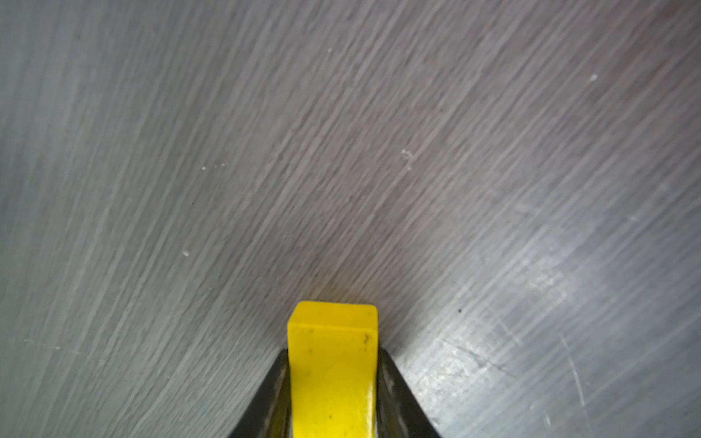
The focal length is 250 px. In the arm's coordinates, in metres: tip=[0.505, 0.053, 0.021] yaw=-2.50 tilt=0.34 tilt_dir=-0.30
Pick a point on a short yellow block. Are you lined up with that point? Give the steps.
Short yellow block: at (332, 332)
Where the gripper would land: (341, 360)
Error right in the picture ≈ -0.001 m
Error up in the picture ≈ 0.019 m
Picture right, in the arm's axes = (cos(yaw), sin(yaw)) = (cos(-2.50), sin(-2.50)) = (-0.801, -0.598)
Picture up, in the arm's axes = (-sin(yaw), cos(yaw)) = (0.598, -0.801)
Move = error right × picture right + error up × picture up = -0.001 × (-0.801, -0.598) + 0.019 × (0.598, -0.801) = (0.012, -0.015) m
Target = tip + move = (0.505, 0.053) + (0.012, -0.015) = (0.517, 0.038) m
Length of the move = √(0.012² + (-0.015)²) = 0.019 m
Lined up (within 0.02 m)? 0.019 < 0.02, so yes
